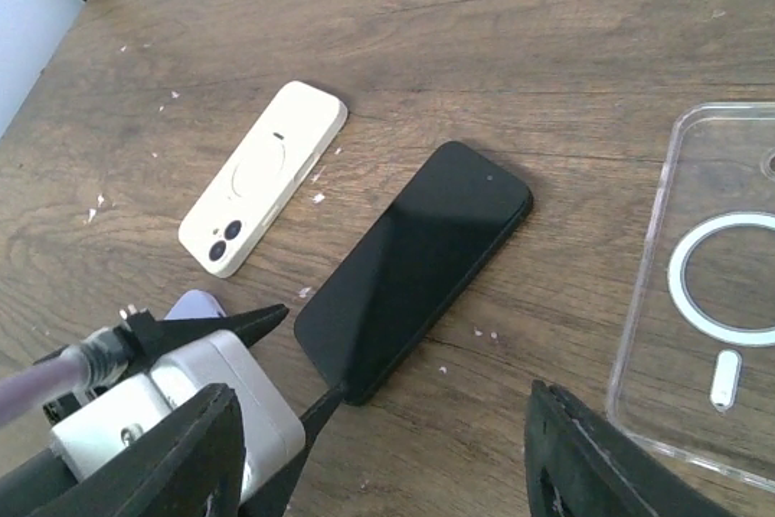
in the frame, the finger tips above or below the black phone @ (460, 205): below
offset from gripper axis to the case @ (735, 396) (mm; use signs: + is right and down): (+131, +77)
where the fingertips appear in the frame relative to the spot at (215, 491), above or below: above
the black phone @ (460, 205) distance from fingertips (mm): 215
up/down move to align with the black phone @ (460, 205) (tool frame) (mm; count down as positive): +51
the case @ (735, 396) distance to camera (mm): 207
